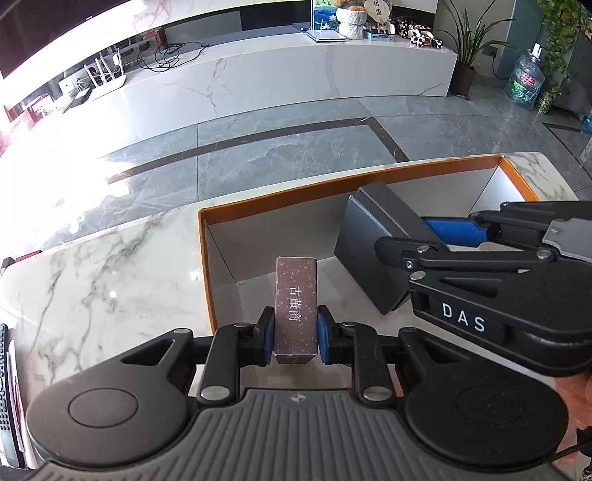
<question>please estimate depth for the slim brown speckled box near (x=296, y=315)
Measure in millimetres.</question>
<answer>143 millimetres</answer>
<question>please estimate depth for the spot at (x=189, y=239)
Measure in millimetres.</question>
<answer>314 millimetres</answer>
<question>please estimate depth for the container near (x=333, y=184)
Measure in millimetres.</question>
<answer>200 millimetres</answer>
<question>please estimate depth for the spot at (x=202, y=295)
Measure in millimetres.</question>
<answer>276 millimetres</answer>
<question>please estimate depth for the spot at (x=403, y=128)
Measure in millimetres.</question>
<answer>1109 millimetres</answer>
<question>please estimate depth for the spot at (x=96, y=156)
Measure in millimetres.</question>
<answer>1075 millimetres</answer>
